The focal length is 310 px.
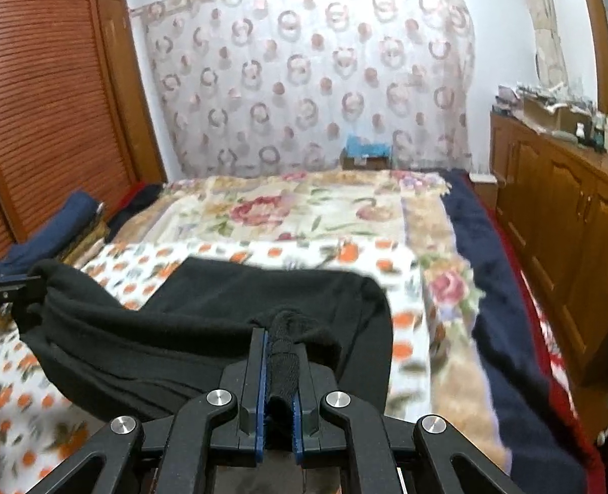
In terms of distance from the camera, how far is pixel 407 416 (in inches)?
7.76

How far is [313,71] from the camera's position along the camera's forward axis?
1827mm

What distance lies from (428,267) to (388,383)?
623 millimetres

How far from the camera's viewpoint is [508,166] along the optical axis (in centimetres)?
160.4

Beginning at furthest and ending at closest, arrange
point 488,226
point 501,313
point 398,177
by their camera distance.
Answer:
1. point 398,177
2. point 488,226
3. point 501,313

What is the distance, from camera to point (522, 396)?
1.352 ft

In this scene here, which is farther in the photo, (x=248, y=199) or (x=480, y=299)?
(x=248, y=199)

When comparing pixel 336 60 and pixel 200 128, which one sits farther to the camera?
pixel 200 128

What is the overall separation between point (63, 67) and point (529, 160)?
7.376 feet

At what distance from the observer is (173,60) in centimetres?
187.4

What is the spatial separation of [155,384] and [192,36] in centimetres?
238.3

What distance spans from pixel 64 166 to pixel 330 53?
1.67 m

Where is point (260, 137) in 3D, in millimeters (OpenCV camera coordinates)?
(-298, -790, 2126)

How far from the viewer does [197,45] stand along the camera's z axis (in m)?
1.80

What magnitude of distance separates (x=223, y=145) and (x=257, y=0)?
3.702 feet

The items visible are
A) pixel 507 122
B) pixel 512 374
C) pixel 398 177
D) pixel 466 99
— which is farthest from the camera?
pixel 466 99

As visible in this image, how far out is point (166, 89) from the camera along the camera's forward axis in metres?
2.00

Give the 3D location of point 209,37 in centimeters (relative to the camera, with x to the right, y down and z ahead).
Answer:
(-62.6, -149.4, 176.1)

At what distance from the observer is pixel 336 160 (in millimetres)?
2128

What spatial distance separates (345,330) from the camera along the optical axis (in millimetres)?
256

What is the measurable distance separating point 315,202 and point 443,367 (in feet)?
2.84

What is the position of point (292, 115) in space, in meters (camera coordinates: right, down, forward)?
(-0.068, -0.904, 2.010)

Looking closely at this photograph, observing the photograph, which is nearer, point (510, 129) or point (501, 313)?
point (501, 313)
